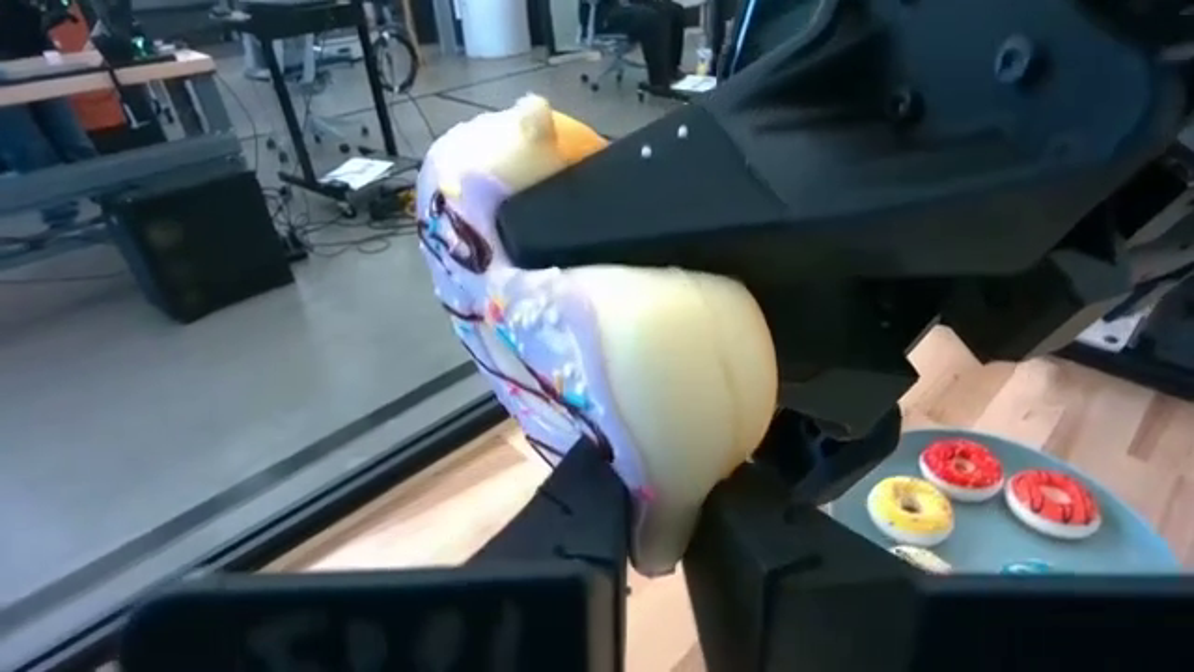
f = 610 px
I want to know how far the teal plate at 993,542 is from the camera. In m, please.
Roughly 0.369 m from the viewpoint.

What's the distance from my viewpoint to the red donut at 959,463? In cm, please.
Somewhere near 40.4 cm.

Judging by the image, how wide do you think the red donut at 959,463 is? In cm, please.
I'd say 5.2 cm.

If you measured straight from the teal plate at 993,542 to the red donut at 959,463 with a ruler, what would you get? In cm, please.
Around 5.5 cm, point to point.

